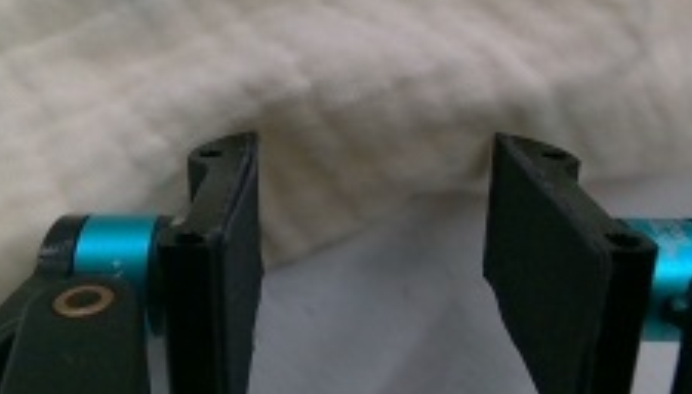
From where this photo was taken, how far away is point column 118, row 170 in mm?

94

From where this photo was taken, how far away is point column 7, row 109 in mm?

95

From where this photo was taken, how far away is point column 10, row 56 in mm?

100

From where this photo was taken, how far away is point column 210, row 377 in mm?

69

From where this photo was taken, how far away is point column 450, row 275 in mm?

119

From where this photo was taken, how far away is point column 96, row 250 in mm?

75

